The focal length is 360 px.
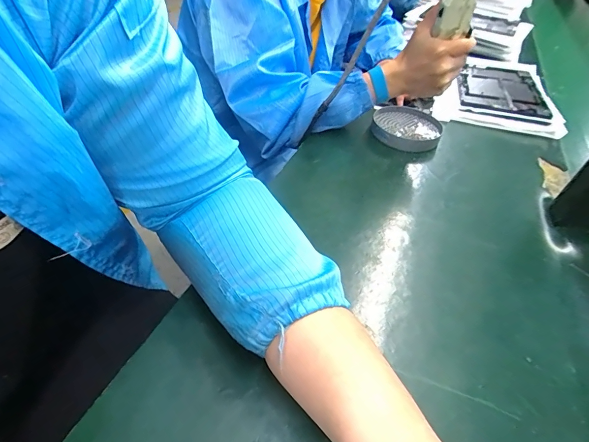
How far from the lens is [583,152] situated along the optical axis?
0.63m

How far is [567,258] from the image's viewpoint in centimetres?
42.5

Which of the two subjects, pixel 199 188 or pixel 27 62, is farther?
pixel 199 188

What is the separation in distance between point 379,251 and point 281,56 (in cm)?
34.9

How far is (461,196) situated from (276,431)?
0.39 m

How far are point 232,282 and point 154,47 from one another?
0.596ft

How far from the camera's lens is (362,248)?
1.368 ft

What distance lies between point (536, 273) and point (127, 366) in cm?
42.7

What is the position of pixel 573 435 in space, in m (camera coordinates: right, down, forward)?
(0.218, 0.167, 0.290)

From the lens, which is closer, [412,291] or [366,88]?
[412,291]

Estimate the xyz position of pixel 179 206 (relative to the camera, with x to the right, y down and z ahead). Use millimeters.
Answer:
(-105, -13, 323)

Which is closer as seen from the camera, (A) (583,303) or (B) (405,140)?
(A) (583,303)

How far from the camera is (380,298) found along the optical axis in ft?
1.20

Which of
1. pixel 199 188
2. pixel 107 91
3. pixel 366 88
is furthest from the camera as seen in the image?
pixel 366 88

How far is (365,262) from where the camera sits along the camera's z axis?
1.322ft

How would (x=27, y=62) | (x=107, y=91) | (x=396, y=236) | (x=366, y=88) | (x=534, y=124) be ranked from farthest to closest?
(x=534, y=124)
(x=366, y=88)
(x=396, y=236)
(x=107, y=91)
(x=27, y=62)

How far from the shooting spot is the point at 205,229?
1.018ft

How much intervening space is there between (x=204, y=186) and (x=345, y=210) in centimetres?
21.4

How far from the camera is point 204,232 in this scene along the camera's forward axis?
1.015ft

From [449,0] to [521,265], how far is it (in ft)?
1.15

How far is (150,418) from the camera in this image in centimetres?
26.9

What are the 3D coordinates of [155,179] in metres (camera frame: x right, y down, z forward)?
(-0.115, -0.034, 0.292)

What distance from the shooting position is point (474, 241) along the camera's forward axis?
439 mm
